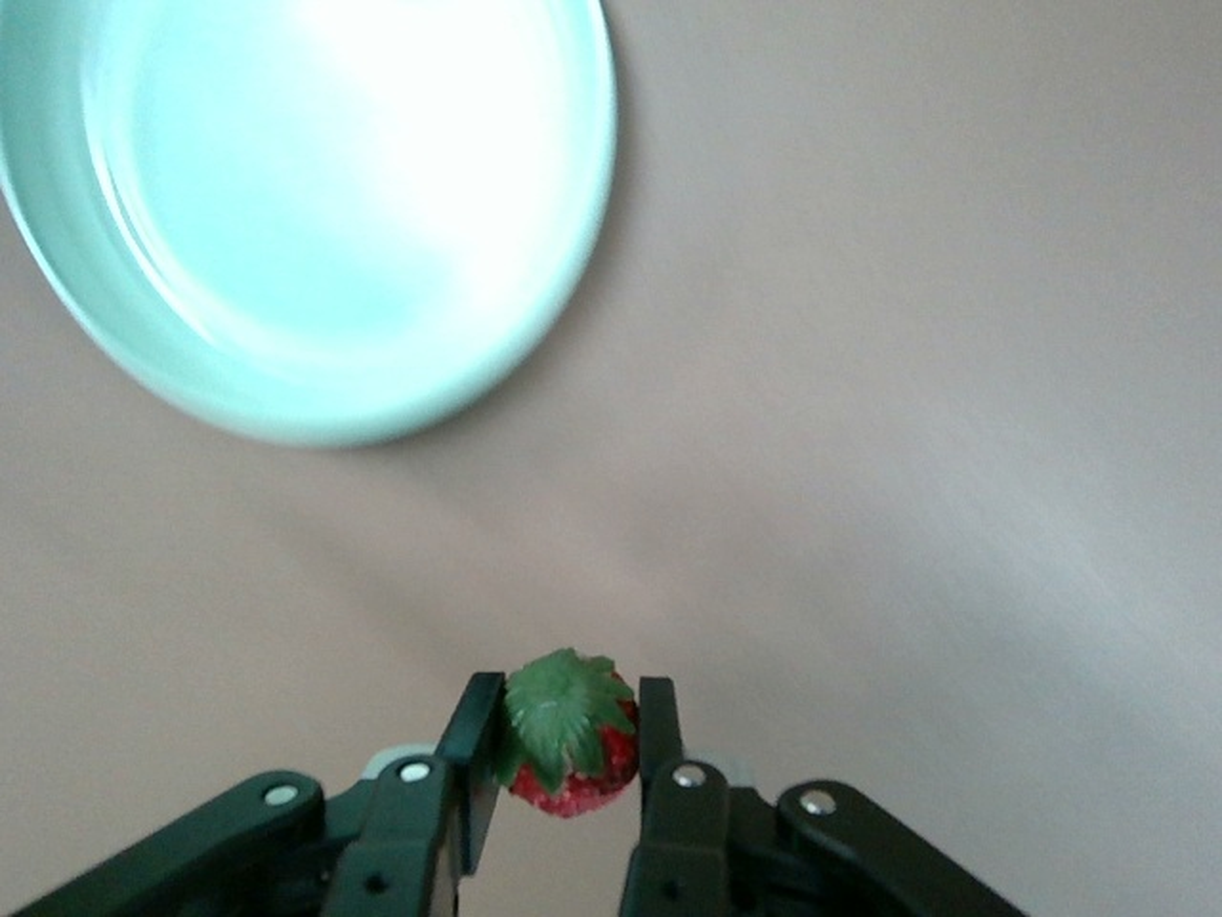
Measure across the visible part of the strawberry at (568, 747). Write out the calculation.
Actual size ≈ 3.2 cm
Edges: (560, 816), (580, 651)
Size in pixels = sqrt((580 - 560)^2 + (816 - 651)^2) = 166 px
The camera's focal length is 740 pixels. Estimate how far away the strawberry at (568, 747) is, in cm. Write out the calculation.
Depth = focal length * actual size / size in pixels = 740 * 3.2 / 166 = 14.3 cm
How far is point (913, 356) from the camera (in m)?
0.242
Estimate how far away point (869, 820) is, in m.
0.105
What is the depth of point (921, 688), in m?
0.263
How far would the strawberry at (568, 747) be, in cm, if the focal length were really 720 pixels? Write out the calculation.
Depth = focal length * actual size / size in pixels = 720 * 3.2 / 166 = 13.9 cm
